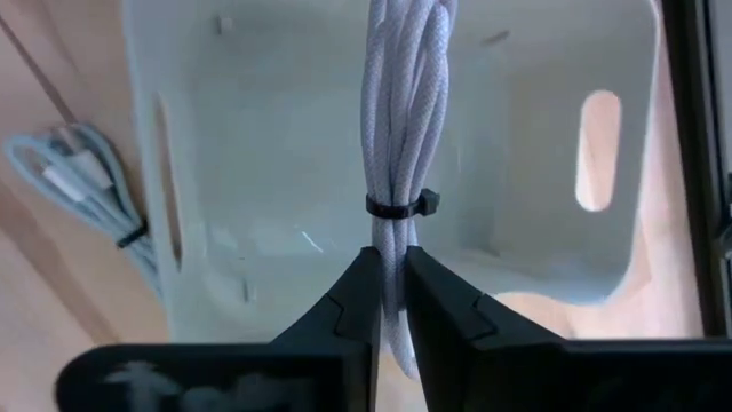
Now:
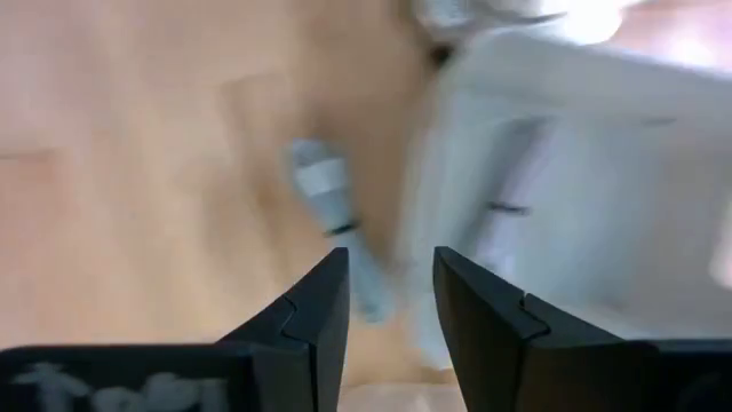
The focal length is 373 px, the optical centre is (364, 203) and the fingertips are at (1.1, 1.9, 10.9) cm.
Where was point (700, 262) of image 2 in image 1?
[564, 187]
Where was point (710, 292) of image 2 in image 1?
[580, 220]
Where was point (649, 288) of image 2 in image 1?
[523, 223]
